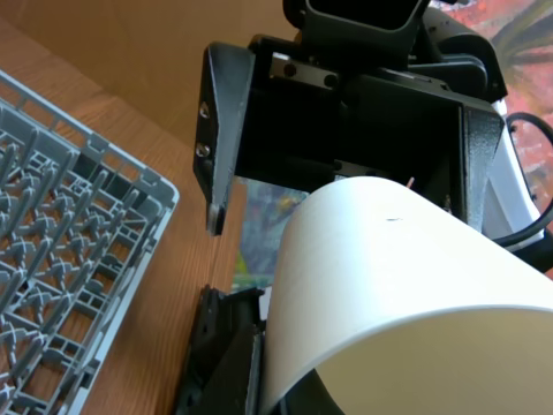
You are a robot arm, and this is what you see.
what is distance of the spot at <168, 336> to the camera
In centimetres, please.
54.8cm
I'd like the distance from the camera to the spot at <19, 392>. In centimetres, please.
37.1cm
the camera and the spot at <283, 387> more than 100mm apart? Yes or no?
No
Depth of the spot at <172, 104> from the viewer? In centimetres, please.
86.4cm
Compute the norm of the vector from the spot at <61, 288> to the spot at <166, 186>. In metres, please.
0.223m
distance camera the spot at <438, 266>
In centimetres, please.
6.8cm
